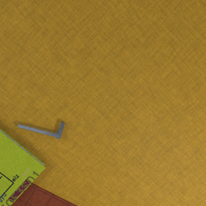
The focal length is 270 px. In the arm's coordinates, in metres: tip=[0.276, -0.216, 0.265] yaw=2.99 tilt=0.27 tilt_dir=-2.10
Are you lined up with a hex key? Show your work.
Hex key: pixel (43, 130)
Going straight down, the gripper lands at: (60, 98)
Gap right in the picture ≈ -0.021 m
Gap up in the picture ≈ -0.040 m
Picture right, in the arm's axes = (cos(yaw), sin(yaw)) = (cos(2.99), sin(2.99)) = (-0.989, 0.151)
Picture up, in the arm's axes = (-sin(yaw), cos(yaw)) = (-0.151, -0.989)
Move = gap right × picture right + gap up × picture up = -0.021 × (-0.989, 0.151) + (-0.040) × (-0.151, -0.989) = (0.027, 0.036) m
New position = tip + move = (0.276, -0.216) + (0.027, 0.036) = (0.303, -0.180) m
Distance to move = √(0.027² + 0.036²) = 0.045 m
Lined up (within 0.02 m)? 0.045 ≥ 0.02, so no
